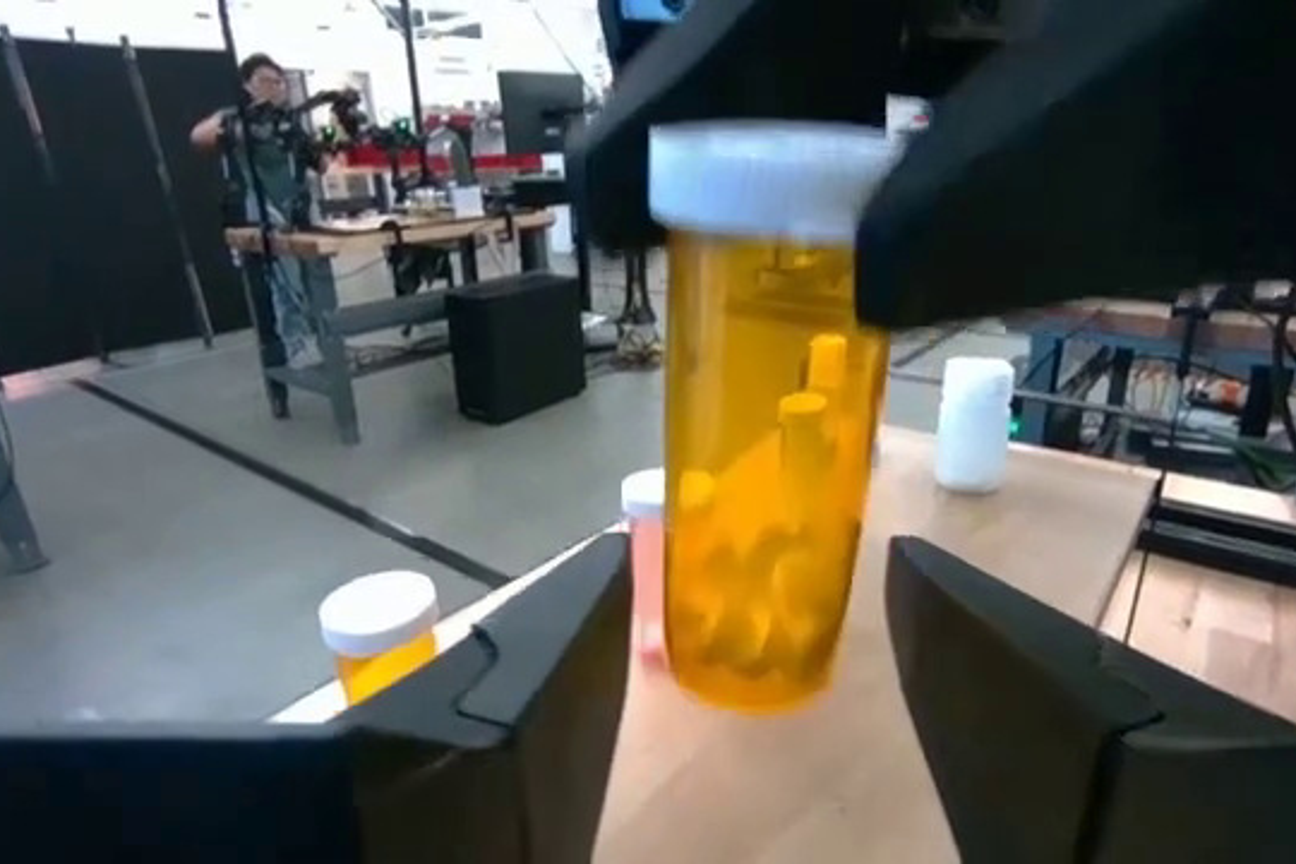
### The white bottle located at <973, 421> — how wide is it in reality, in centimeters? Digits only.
3.4

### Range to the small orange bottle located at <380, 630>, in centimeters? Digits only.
17.7

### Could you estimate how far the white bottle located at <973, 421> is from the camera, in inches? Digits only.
14.7

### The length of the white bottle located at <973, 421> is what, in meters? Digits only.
0.065

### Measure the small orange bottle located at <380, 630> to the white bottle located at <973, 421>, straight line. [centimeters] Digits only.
28.7

